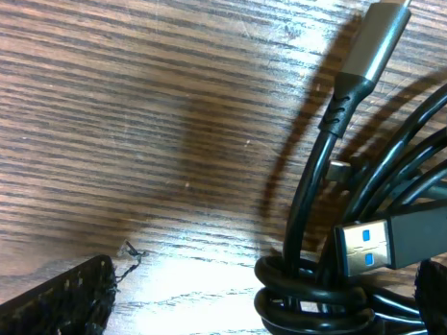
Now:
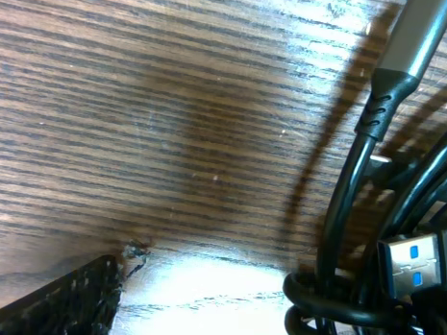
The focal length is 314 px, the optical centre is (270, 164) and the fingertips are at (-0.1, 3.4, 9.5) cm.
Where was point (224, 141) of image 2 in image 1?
[194, 151]
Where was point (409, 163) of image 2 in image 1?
[362, 166]
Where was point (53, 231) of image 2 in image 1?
[38, 237]
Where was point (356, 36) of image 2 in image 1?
[312, 55]
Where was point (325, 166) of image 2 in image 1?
[288, 172]
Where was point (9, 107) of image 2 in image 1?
out of view
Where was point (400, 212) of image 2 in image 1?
[358, 201]
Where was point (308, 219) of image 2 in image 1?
[274, 221]
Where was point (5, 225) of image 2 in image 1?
out of view
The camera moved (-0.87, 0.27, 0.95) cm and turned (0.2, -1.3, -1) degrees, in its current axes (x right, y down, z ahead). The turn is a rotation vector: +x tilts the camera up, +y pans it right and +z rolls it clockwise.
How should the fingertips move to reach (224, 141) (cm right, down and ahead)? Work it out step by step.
Match in image 1: (194, 151)
Lens distortion: small
With the camera's turn undone = (194, 151) rotated by (-0.2, 1.3, 1) degrees = (202, 151)
Parallax in x = 202 - 224 = -22 px
Pixels from centre = 202 - 270 = -68 px
Depth = (focal length * move right - pixels from centre * move ahead) / parallax = (314 * (-0.87) - (-68) * 0.95) / (-22) = (-273.18 - (-64.6)) / (-22) = -208.58 / (-22) = 9.5 cm
Right of the camera = (x - centre x) * depth / focal length = (224 - 270) * 9.5 / 314 = -1.4 cm
Down from the camera = (y - centre y) * depth / focal length = (141 - 164) * 9.5 / 314 = -0.7 cm
From the fingertips = (right, down, depth) - fingertips = (-1.4, -0.7, 9.5) - (-0.1, 3.4, 9.5) = (-1.3, -4.1, 0.0) cm
Between the fingers? no
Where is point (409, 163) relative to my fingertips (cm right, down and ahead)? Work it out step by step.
Match in image 1: (362, 166)
Lens distortion: small
With the camera's turn undone = (362, 166) rotated by (-0.2, 1.3, 1) degrees = (370, 169)
Parallax in x = 370 - 409 = -39 px
Pixels from centre = 370 - 270 = 100 px
Depth = (focal length * move right - pixels from centre * move ahead) / parallax = (314 * (-0.87) - 100 * 0.95) / (-39) = (-273.18 - 95) / (-39) = -368.18 / (-39) = 9.4 cm
Right of the camera = (x - centre x) * depth / focal length = (409 - 270) * 9.4 / 314 = 4.2 cm
Down from the camera = (y - centre y) * depth / focal length = (163 - 164) * 9.4 / 314 = 0.0 cm
From the fingertips = (right, down, depth) - fingertips = (4.2, 0.0, 9.4) - (-0.1, 3.4, 9.5) = (4.3, -3.4, -0.1) cm
Between the fingers? no
